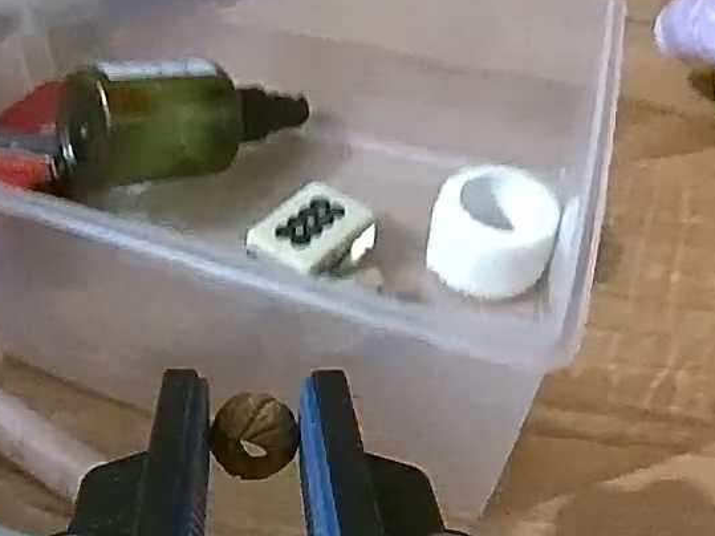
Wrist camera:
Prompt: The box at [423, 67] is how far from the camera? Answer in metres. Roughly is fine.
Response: 0.29 m.

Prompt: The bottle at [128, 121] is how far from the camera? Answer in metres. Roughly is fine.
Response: 0.25 m.

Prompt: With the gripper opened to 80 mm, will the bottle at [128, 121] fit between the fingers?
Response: Yep.

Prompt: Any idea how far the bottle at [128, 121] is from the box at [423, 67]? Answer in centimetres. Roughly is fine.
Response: 11 cm.

